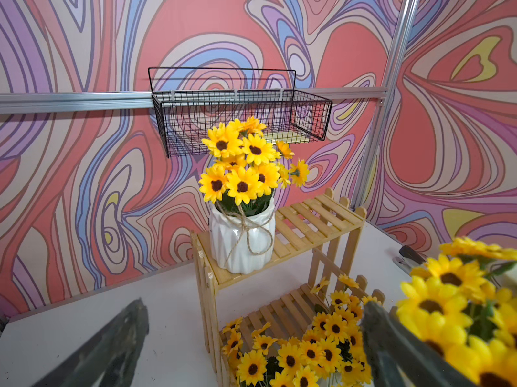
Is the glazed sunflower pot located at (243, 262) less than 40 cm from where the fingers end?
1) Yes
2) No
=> 1)
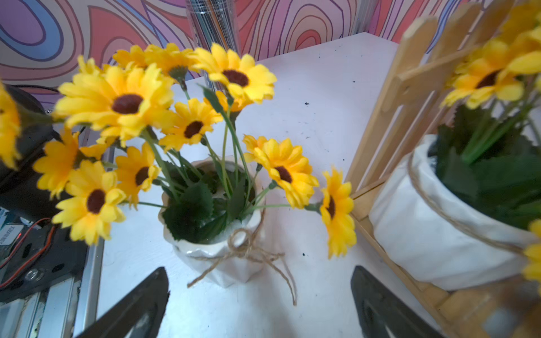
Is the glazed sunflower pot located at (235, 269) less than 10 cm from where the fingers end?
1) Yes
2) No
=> 1)
